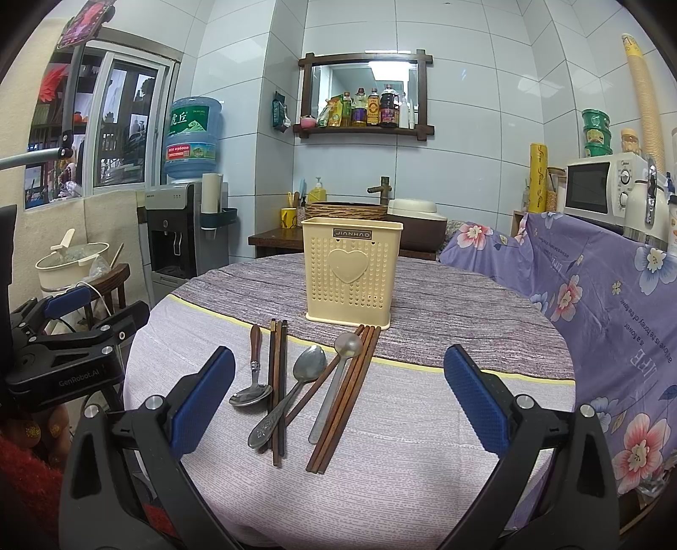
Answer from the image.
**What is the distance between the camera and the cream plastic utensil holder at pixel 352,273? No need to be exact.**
14 inches

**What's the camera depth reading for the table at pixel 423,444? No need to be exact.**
7 inches

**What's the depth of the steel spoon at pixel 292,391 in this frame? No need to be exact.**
10 inches

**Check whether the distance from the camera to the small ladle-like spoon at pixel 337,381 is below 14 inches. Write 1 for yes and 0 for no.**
1

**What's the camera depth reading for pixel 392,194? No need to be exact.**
53 inches

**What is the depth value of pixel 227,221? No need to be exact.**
41 inches

